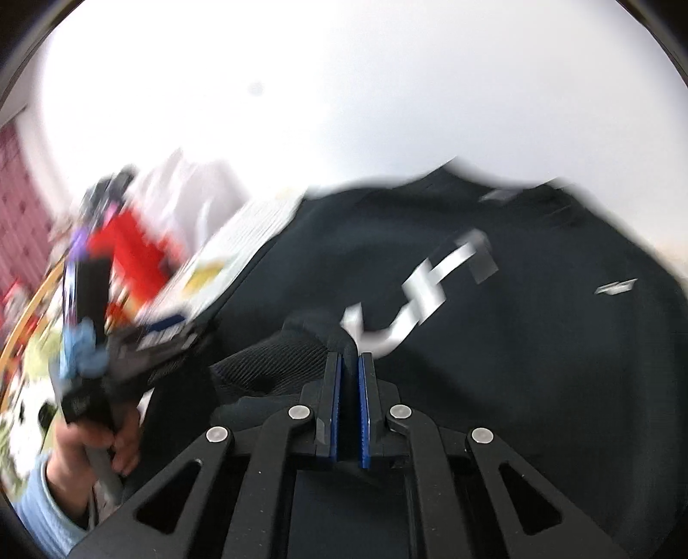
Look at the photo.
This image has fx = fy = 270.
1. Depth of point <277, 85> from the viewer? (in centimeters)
26.8 cm, roughly.
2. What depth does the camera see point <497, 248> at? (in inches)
The depth is 8.2 in.
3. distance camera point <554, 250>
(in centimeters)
Maybe 19.2 cm.
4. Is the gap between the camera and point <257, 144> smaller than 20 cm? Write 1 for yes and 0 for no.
0
